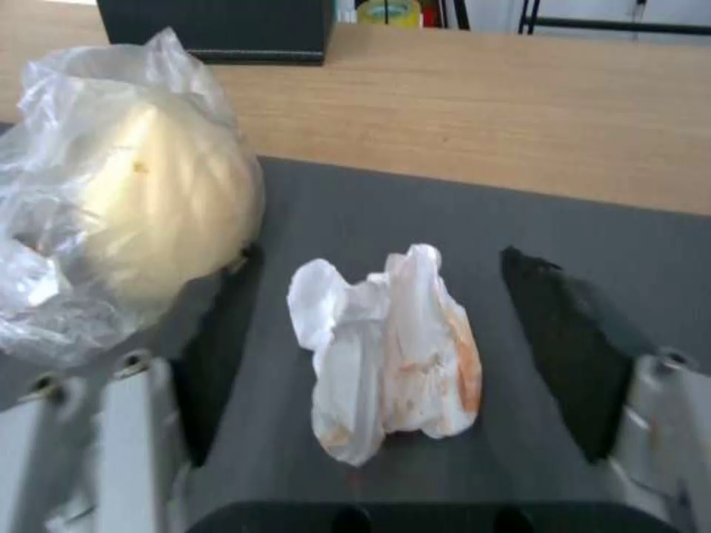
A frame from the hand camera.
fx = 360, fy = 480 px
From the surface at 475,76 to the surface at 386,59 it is 8.4 centimetres.
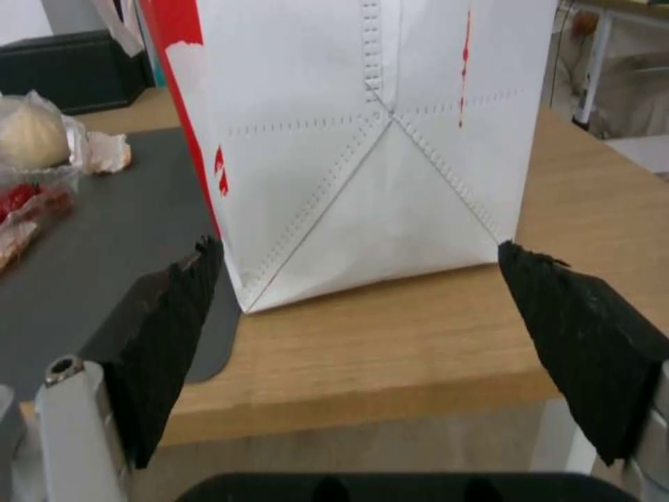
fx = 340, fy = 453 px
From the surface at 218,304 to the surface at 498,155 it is 21.6 centimetres.
